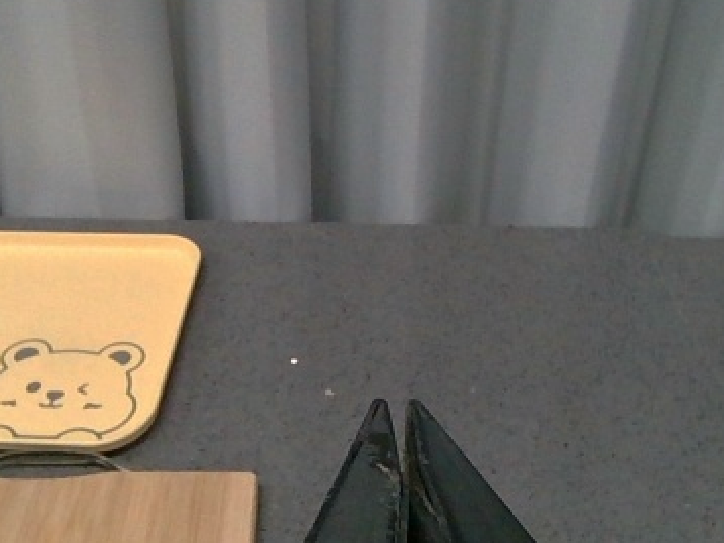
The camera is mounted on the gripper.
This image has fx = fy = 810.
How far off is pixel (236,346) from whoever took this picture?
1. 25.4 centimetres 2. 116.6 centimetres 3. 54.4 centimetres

3

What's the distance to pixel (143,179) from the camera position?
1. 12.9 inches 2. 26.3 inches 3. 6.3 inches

2

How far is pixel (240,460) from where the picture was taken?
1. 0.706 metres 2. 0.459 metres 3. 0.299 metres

2

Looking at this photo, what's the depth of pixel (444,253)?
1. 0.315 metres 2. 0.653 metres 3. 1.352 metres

2

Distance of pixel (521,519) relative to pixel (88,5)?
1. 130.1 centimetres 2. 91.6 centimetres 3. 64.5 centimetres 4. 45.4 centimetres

4

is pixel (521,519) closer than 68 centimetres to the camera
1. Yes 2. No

1

